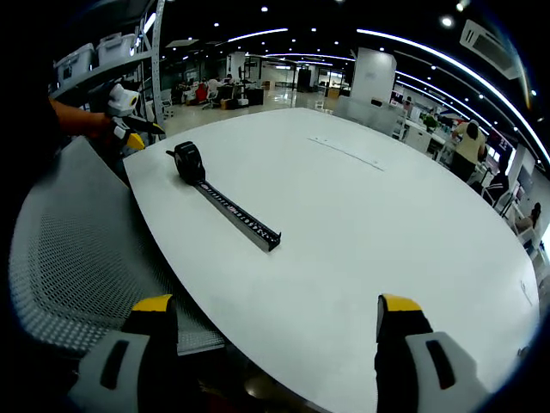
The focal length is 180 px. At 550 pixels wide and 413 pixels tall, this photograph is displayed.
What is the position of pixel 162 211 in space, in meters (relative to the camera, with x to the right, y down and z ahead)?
(-0.225, -0.004, 0.304)

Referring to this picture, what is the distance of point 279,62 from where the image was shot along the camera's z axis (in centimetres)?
493.2

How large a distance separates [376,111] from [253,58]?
6.08 metres

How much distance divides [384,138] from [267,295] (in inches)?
40.77

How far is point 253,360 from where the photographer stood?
0.489 feet

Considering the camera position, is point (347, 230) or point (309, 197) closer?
point (347, 230)

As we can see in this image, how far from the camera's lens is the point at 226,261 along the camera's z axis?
24.4 centimetres

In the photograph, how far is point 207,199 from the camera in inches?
13.25

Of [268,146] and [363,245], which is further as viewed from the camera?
[268,146]

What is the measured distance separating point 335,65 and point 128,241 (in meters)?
7.41

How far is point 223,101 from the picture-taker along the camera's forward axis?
400.2 cm

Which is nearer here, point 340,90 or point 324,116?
point 324,116

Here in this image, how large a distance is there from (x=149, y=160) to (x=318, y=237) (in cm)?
55.0

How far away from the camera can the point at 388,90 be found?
13.144 feet

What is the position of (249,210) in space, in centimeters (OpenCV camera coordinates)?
(-5.1, -0.5, 32.2)

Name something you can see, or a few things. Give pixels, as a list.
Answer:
- mesh chair seat (69,266)

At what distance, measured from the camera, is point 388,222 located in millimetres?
328

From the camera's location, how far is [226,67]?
185.89 inches
